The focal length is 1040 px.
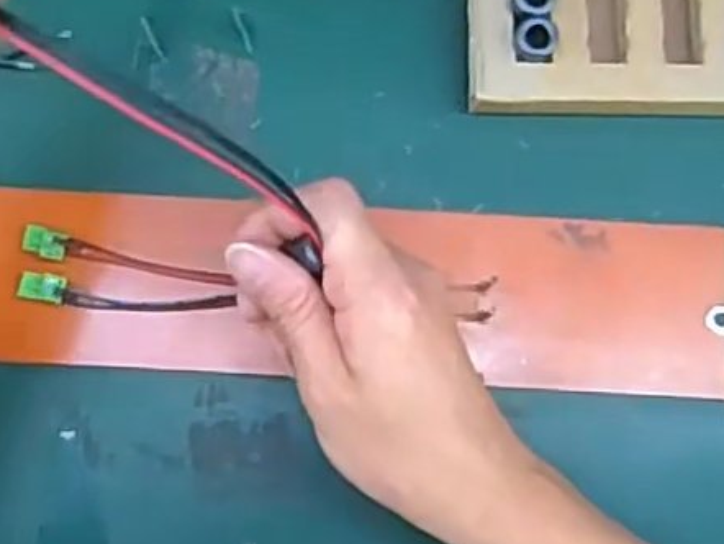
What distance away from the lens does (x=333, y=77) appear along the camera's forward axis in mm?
455

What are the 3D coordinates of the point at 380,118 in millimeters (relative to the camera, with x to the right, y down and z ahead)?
(8, -67, 453)

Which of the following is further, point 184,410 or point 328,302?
point 184,410

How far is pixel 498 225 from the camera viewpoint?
43.7cm

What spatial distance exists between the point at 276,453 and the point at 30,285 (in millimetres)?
120

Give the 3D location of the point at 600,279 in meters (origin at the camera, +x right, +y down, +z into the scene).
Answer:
(0.100, 0.003, 0.437)

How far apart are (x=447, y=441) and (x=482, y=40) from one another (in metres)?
0.17

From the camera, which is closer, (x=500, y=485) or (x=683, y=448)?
(x=500, y=485)

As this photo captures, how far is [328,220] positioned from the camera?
0.36m

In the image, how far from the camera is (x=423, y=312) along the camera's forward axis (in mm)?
360

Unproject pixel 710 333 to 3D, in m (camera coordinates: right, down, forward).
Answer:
(0.145, 0.026, 0.435)

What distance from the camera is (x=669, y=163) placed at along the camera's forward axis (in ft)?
1.46

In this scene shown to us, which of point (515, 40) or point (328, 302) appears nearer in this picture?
point (328, 302)

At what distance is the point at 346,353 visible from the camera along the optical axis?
1.178 ft

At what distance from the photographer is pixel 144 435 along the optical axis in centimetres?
43.0

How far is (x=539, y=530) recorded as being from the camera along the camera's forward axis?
1.192ft

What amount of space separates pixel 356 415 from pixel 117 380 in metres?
0.13

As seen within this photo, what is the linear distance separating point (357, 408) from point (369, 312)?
0.03 metres

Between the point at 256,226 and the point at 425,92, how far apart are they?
0.385 feet

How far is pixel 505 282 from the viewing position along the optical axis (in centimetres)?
43.5

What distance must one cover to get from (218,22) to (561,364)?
208 millimetres
